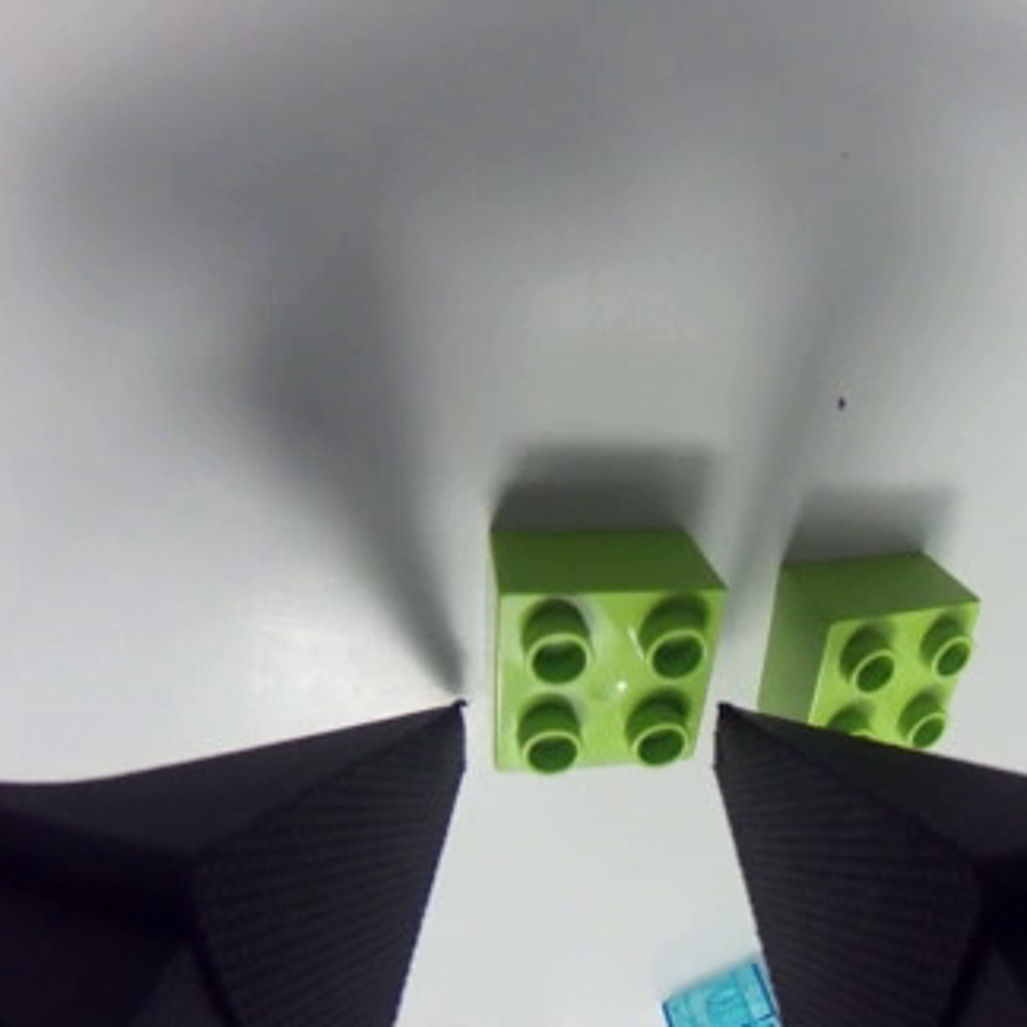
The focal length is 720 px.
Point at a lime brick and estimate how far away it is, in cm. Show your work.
Pixel: (603, 648)
Edge pixels: (608, 534), (608, 762)
Apparent size = 762 − 534 = 228 px
True size ≈ 3.3 cm
Depth = focal length × true size / apparent size = 720 × 3.3 / 228 = 10.4 cm
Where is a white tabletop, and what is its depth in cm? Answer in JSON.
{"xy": [93, 318], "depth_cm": 8.0}
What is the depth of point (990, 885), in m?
0.04
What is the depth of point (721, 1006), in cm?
17.4
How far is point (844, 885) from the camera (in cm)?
6.2
